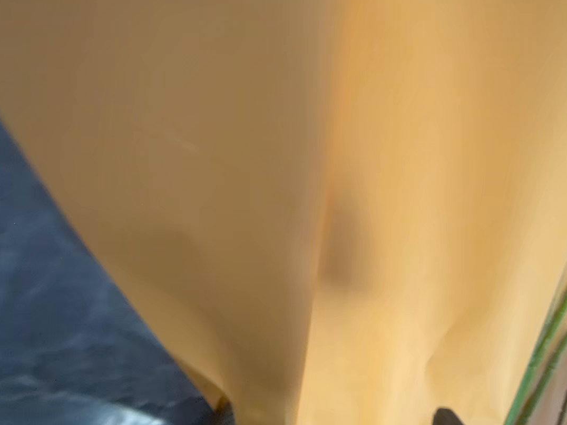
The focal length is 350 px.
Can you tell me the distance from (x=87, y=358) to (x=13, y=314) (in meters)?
0.016

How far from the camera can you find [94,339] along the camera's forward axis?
76 mm

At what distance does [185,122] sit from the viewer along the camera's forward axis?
7.6 cm

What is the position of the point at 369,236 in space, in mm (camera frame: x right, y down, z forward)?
(26, 7, 104)

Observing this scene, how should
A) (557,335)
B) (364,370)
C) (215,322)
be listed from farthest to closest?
(557,335) > (364,370) > (215,322)

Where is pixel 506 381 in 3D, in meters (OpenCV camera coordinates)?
(0.110, 0.078, 0.160)

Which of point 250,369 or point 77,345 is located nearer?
point 77,345

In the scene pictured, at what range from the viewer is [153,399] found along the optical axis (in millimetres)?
85

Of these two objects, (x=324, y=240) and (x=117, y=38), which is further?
(x=324, y=240)

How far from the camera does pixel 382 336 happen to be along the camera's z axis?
4.67 inches

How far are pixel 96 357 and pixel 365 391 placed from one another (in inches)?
3.37

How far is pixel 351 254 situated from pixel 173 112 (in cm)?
6.0

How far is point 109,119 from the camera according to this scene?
7.0 cm

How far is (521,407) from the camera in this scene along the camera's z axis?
0.228 metres

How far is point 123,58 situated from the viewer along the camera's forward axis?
0.225 ft

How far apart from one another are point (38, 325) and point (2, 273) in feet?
0.036

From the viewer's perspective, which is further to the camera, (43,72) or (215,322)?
(215,322)

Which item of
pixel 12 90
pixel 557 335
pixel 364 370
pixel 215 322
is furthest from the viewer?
pixel 557 335

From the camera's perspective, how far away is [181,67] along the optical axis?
0.242ft

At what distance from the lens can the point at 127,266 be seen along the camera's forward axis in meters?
0.076

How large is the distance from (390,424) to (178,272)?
10.4cm

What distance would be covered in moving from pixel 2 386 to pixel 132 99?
54mm

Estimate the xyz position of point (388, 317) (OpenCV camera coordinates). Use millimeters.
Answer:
(37, 34, 118)
